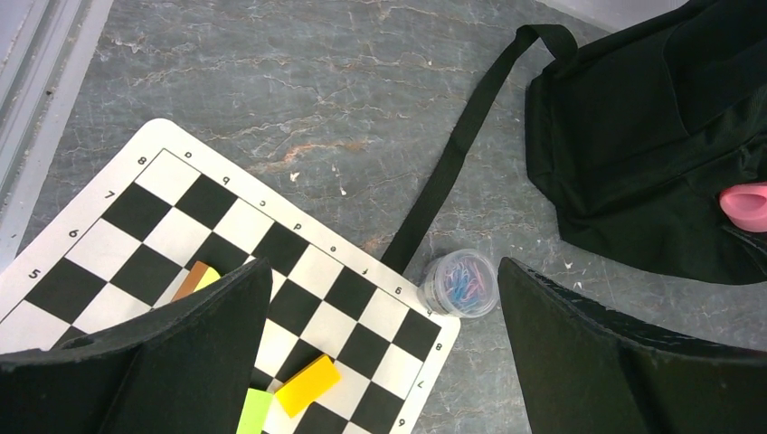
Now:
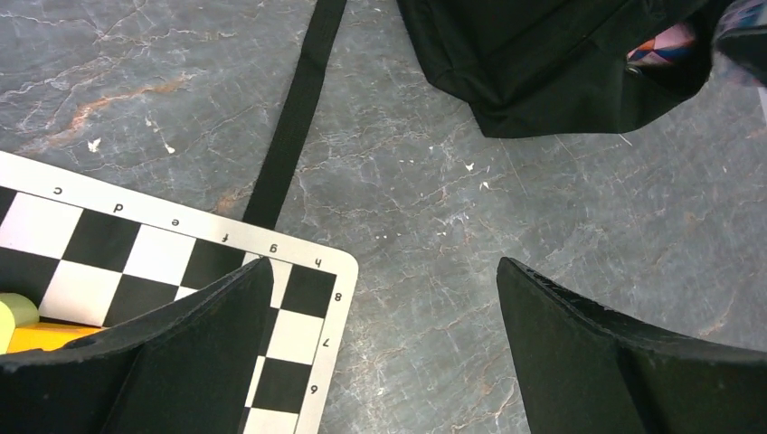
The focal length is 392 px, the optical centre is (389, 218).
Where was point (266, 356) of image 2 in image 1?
[371, 380]
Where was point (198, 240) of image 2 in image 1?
[345, 267]
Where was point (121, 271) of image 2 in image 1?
[286, 276]
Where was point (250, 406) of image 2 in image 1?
[349, 419]
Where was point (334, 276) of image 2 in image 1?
[439, 328]
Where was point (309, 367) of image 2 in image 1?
[402, 401]
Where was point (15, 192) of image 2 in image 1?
[236, 197]
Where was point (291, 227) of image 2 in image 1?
[415, 277]
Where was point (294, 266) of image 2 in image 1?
[410, 310]
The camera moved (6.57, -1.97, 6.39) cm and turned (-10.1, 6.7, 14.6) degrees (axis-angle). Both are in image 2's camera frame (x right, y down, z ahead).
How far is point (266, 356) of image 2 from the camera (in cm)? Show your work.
In image 1: (371, 380)
Lens distortion: small
Corrected for the turn = (371, 380) rotated by (10.1, -6.7, -14.6) degrees = (358, 310)
Parallax in x = 358 - 266 = 92 px
Pixels from centre = 358 - 389 = -31 px
Depth = (focal length * move right - pixels from centre * move ahead) / parallax = (392 * 6.57 - (-31) * 6.39) / 92 = (2575.44 - (-198.09)) / 92 = 2773.53 / 92 = 30.1 cm
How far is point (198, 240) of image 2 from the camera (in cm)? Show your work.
In image 1: (345, 267)
Lens distortion: small
Corrected for the turn = (345, 267) rotated by (10.1, -6.7, -14.6) degrees = (304, 214)
Parallax in x = 304 - 198 = 106 px
Pixels from centre = 304 - 389 = -85 px
Depth = (focal length * move right - pixels from centre * move ahead) / parallax = (392 * 6.57 - (-85) * 6.39) / 106 = (2575.44 - (-543.15)) / 106 = 3118.59 / 106 = 29.4 cm
